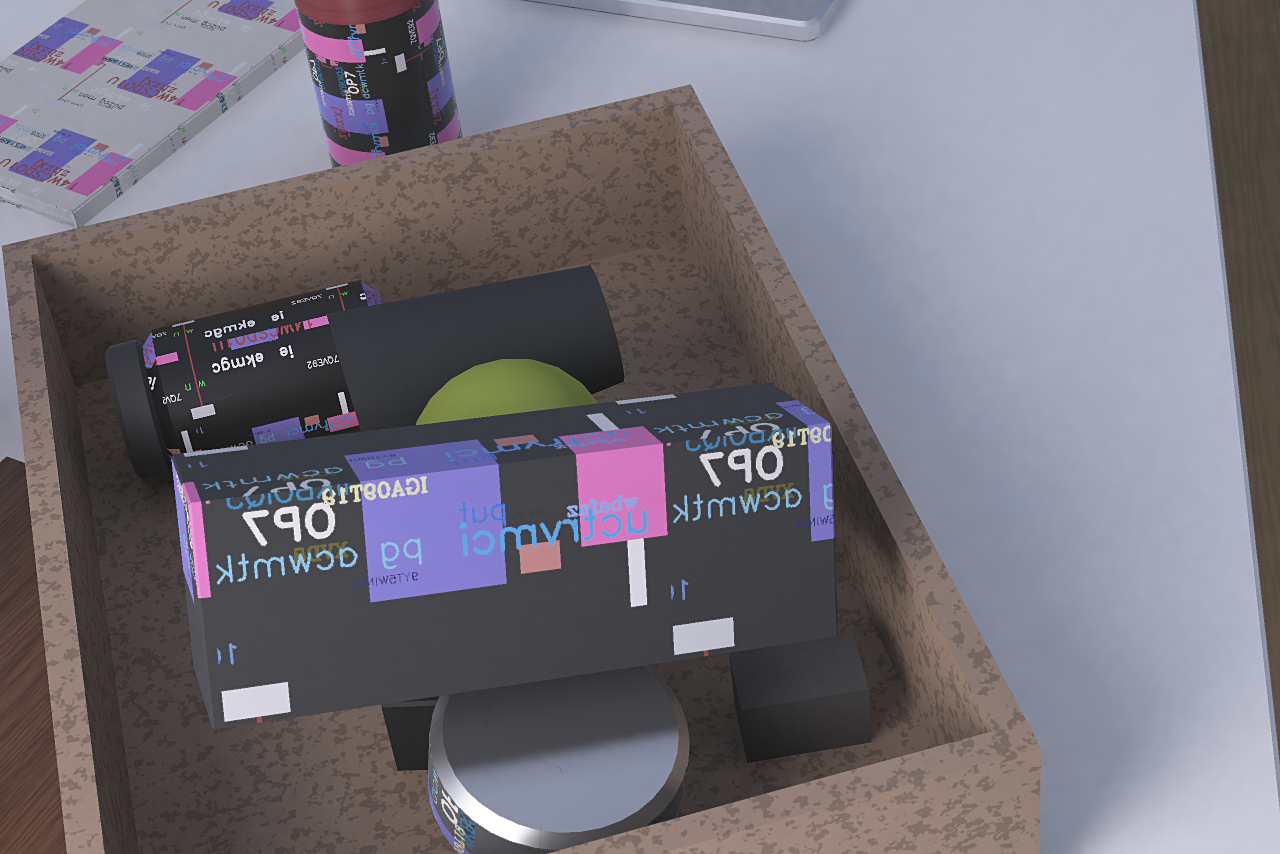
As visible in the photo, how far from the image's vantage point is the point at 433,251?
105.3 cm

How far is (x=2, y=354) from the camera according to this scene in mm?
1076

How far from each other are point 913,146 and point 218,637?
50.4cm

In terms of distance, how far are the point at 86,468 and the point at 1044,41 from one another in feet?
1.658

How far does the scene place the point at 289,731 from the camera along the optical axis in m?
0.885

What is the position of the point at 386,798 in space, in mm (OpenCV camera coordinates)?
(-90, 132, 856)

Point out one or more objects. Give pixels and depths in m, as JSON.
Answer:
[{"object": "block", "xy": [800, 697], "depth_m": 0.835}, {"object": "jar", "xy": [235, 379], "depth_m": 0.959}]

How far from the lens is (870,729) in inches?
33.41

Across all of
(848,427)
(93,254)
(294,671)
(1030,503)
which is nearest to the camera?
(294,671)

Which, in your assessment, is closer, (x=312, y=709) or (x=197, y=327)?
(x=312, y=709)

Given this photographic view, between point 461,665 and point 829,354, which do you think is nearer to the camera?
point 461,665

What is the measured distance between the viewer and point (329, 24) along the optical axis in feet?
3.482

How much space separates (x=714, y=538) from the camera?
30.47 inches

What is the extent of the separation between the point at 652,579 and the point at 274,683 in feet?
0.405

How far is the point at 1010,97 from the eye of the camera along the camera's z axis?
1.147m

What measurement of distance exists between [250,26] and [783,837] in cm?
64.8

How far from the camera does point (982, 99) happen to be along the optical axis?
1148mm

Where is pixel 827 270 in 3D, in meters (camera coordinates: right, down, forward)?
(0.082, -0.069, 1.062)
